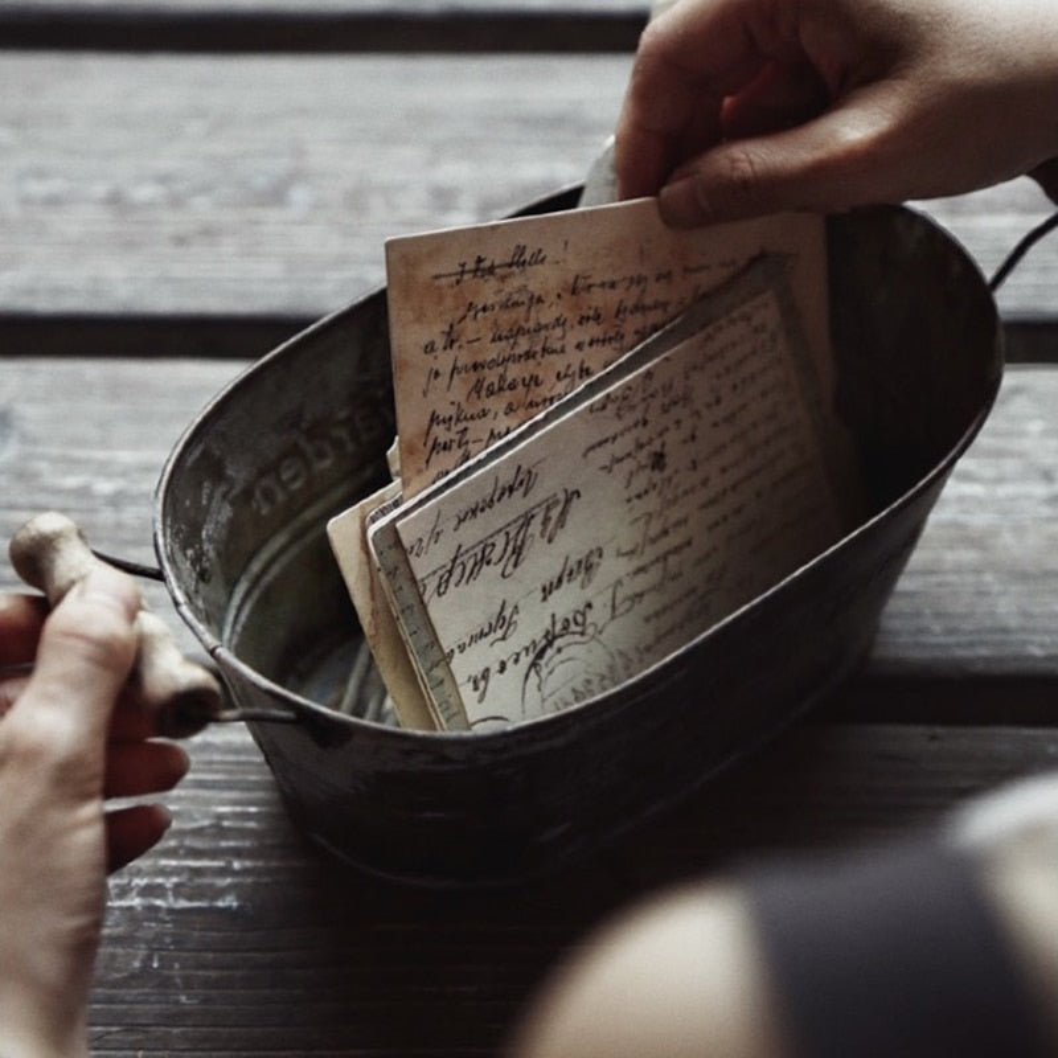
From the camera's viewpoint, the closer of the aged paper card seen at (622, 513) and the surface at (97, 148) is the aged paper card seen at (622, 513).
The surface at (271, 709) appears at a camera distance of 52.8 centimeters.
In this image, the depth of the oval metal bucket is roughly 55.0 centimeters.
